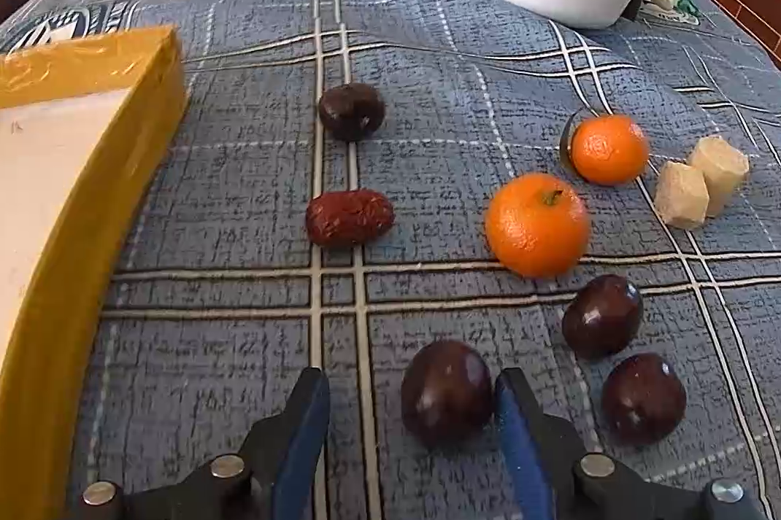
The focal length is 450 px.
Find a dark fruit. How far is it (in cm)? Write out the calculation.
Location: (351, 111)
Opposite edges: (322, 125), (381, 96)
Size in pixels = √((381 - 322)² + (125 - 96)²) = 66 px
Physical size ≈ 2.8 cm
Depth = focal length × physical size / size in pixels = 450 × 2.8 / 66 = 19.1 cm
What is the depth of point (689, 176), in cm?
17.2
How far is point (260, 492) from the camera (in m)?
0.069
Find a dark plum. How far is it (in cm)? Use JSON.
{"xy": [446, 402], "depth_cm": 10.8}
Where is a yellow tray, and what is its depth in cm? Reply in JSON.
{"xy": [49, 281], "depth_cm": 9.2}
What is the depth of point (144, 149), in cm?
15.1
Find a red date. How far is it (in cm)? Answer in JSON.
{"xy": [349, 218], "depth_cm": 14.8}
